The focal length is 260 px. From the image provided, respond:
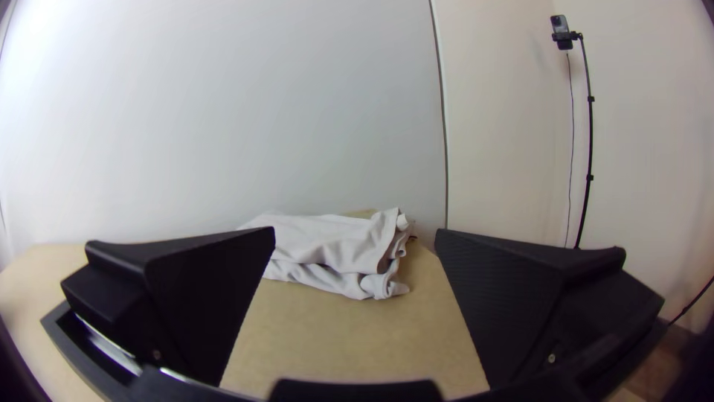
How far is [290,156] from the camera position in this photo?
0.569m

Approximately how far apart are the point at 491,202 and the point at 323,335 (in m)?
0.811

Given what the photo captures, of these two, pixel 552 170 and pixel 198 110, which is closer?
pixel 198 110

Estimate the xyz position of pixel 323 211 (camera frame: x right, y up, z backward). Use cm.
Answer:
(-7.8, -10.2, -61.8)

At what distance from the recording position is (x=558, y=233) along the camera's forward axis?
995 mm

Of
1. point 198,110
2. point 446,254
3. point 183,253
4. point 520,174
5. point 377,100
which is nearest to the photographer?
point 183,253

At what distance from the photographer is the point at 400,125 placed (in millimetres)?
646

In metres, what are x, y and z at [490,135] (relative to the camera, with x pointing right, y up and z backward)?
(0.456, 0.118, -0.776)

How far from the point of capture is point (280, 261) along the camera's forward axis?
1.150ft

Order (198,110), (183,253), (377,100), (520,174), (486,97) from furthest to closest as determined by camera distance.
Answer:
1. (520,174)
2. (486,97)
3. (377,100)
4. (198,110)
5. (183,253)

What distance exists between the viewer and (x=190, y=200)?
0.504 meters

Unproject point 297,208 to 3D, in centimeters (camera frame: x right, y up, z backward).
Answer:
(-13.8, -9.1, -59.4)

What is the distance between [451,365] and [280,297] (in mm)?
222

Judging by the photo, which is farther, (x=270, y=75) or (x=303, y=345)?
(x=270, y=75)

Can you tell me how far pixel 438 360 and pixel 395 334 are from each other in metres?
0.056

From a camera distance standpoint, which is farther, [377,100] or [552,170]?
[552,170]

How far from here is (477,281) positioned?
0.072 metres

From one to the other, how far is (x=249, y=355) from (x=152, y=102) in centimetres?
54.6

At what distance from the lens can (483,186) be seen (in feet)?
2.642

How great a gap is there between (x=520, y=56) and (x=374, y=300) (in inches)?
39.35

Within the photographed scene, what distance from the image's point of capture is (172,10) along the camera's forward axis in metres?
0.391

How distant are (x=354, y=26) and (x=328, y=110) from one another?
0.224 metres

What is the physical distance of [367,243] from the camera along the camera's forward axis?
331 millimetres
